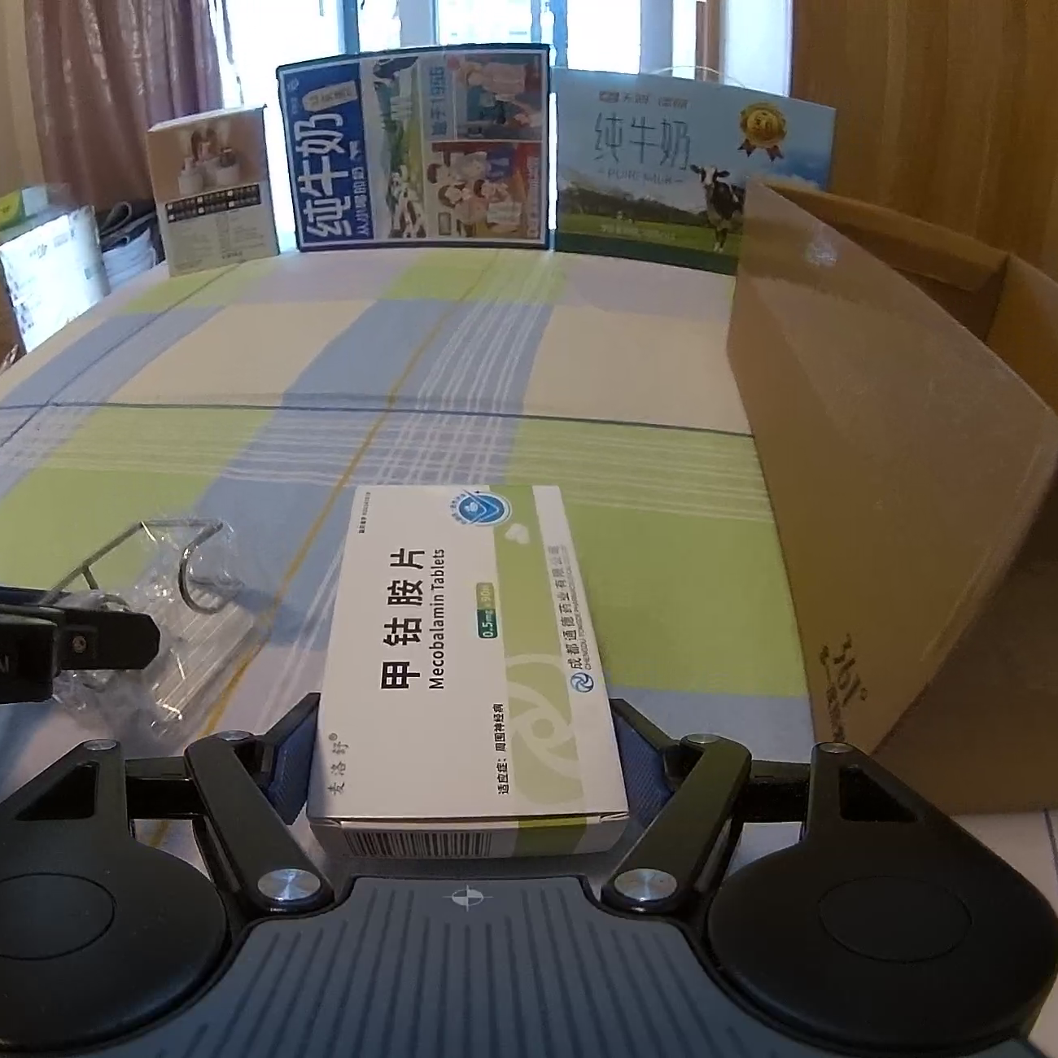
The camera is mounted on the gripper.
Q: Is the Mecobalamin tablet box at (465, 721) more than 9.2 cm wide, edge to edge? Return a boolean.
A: false
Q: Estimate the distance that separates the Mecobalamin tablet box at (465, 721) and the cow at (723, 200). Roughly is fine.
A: 57 cm
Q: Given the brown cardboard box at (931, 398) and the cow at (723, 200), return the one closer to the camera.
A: the brown cardboard box
